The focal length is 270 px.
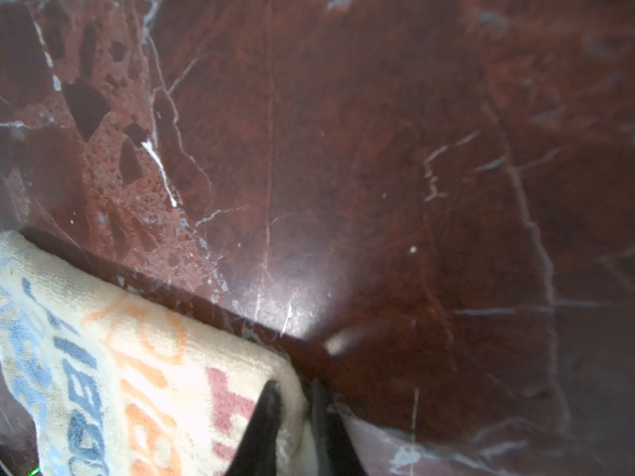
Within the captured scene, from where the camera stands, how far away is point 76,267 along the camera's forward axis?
0.139m

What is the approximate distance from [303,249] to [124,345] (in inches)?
3.92

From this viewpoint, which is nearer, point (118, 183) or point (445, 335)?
point (445, 335)

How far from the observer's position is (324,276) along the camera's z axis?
8.6cm

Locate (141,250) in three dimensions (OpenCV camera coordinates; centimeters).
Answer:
(-8.0, 0.5, 11.5)

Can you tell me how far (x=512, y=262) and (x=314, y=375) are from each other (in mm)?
68

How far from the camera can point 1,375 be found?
9.25 inches

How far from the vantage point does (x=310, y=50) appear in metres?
0.072

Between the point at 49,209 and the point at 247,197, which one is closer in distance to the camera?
the point at 247,197

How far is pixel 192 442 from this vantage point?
0.120 m

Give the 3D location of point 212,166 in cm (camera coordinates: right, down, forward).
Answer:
(-3.7, -2.4, 9.1)

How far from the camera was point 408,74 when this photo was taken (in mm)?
66

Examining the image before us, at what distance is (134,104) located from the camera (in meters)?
0.097

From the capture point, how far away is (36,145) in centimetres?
12.7

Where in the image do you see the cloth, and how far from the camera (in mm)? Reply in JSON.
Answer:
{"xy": [106, 350], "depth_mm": 124}

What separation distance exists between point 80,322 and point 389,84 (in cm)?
16.6

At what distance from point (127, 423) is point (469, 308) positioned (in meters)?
0.179

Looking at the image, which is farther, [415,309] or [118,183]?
[118,183]
